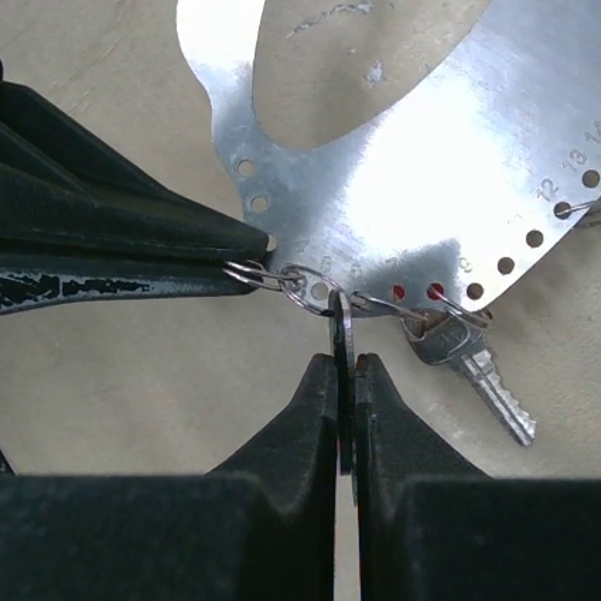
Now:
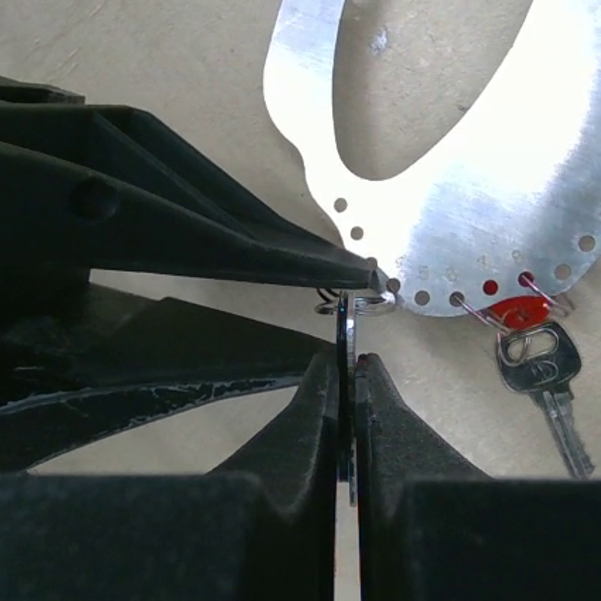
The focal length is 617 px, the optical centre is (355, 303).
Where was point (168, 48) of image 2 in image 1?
[173, 86]
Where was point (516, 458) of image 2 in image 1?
hidden
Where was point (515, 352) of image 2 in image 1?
moved
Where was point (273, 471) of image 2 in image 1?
on the gripper
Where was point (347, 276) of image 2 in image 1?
moved
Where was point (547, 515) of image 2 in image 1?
on the gripper
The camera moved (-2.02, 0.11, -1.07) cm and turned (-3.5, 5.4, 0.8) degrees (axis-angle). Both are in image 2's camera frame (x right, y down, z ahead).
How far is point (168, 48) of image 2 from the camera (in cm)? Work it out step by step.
Match in image 1: (173, 86)
Lens distortion: small
With the camera's turn undone = (173, 86) rotated by (3.5, -5.4, -0.8) degrees = (99, 38)
Disparity in x = 99 - 168 = -69 px
Pixels from centre = 99 - 355 = -256 px
Depth = (focal length · move right - pixels from centre · move ahead) / disparity = (617 · (-2.02) - (-256) · (-1.07)) / (-69) = (-1246.34 - 273.92) / (-69) = -1520.26 / (-69) = 22.0 cm
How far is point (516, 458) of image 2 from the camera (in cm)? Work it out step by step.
Match in image 1: hidden, so can't triangulate
Depth ≈ 19.9 cm
